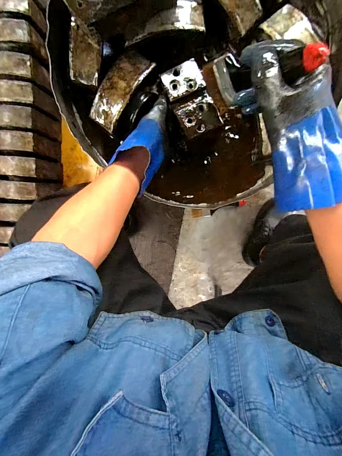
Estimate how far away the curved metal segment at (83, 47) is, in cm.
40.3
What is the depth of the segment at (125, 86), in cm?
41.2
